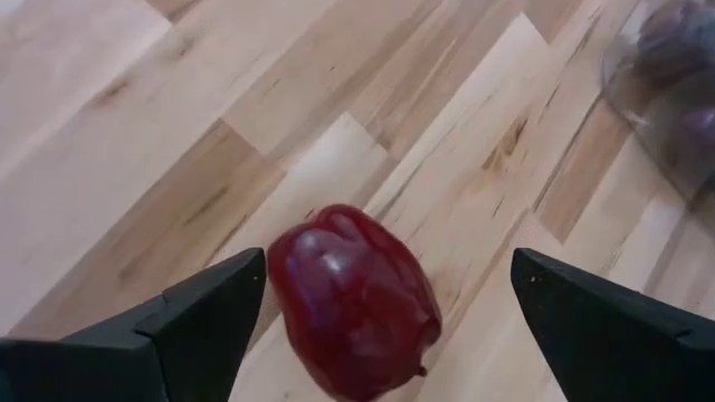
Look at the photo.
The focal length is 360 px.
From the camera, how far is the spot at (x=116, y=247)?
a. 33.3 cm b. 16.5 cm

b

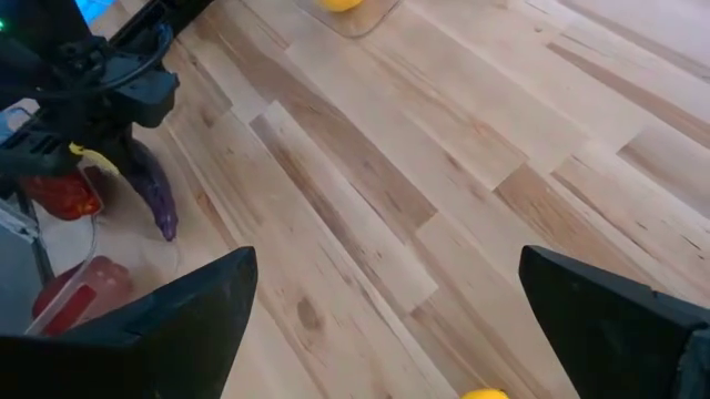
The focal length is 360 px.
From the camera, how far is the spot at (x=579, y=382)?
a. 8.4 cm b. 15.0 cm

a

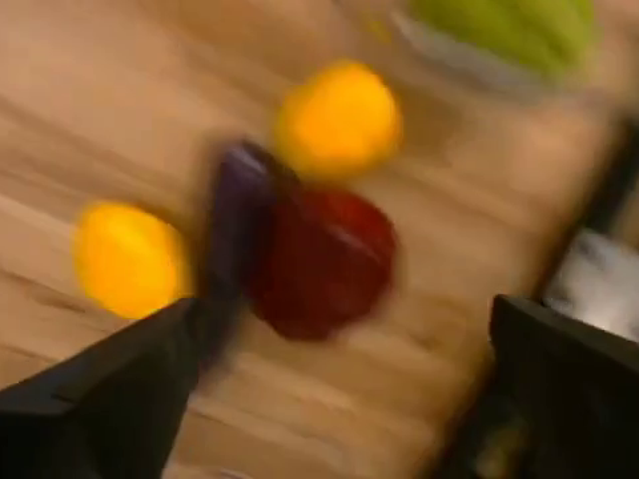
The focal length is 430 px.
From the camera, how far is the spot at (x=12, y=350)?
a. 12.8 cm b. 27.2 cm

b

